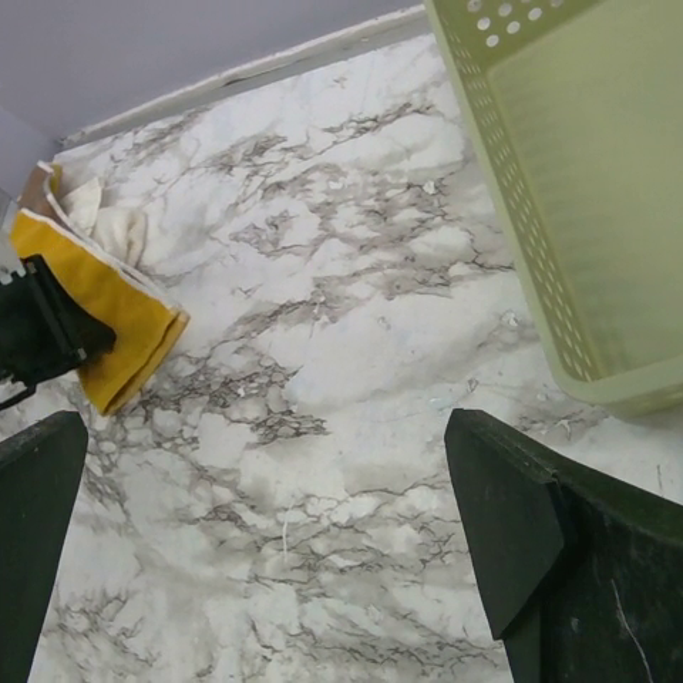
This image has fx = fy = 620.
Query: How far is the basket near (682,121) from my fingertips, in mm?
Result: 327 mm
